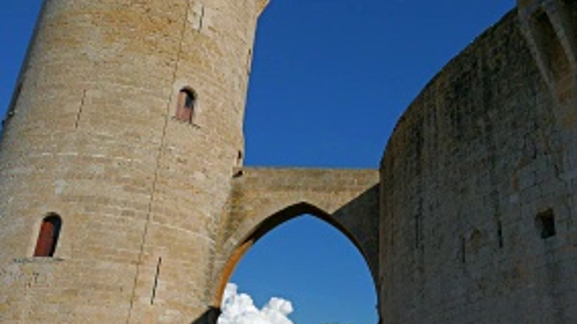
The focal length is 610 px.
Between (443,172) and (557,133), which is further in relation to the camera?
(443,172)

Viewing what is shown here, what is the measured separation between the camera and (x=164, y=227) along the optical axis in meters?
15.4

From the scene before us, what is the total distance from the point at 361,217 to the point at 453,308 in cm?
689

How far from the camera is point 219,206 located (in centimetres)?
1698

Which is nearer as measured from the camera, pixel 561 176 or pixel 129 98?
pixel 561 176

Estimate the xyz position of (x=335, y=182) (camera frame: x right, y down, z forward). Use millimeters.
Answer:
(1449, 598, 18259)

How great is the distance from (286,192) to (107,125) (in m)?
5.00

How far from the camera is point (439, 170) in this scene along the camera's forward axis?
40.5ft

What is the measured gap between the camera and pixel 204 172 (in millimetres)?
16687

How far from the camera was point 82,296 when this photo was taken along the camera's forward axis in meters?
14.1

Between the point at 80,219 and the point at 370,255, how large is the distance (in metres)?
7.24

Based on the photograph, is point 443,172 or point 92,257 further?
point 92,257

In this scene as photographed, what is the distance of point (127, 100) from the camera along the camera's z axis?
15.9 meters

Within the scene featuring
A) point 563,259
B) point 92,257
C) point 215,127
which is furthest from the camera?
point 215,127

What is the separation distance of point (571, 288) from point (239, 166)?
11.5 m

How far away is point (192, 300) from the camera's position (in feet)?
51.2

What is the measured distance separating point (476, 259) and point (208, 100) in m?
9.24

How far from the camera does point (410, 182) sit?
13902mm

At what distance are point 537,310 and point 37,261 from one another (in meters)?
10.3

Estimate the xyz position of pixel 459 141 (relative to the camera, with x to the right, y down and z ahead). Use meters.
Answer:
(3.36, -0.39, 11.60)

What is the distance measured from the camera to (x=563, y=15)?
8499 mm

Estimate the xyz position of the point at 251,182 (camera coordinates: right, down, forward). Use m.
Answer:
(-0.92, 0.55, 17.74)

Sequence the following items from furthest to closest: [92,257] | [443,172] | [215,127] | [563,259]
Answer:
[215,127] → [92,257] → [443,172] → [563,259]
